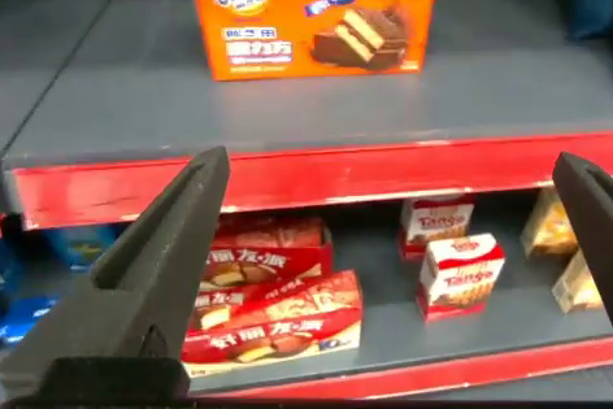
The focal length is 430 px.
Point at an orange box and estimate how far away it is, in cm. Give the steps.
Position in the image: (316, 8)
Edge pixels: (199, 11), (430, 11)
Span in pixels = 430 − 199 = 231 px
Actual span ≈ 17.8 cm
Distance = focal length × actual span / span in pixels = 430 × 17.8 / 231 = 33.1 cm
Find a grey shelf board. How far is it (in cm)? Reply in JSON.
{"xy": [9, 53], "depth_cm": 37.4}
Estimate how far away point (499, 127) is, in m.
0.324
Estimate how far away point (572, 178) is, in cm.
11.4
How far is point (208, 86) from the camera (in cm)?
35.0
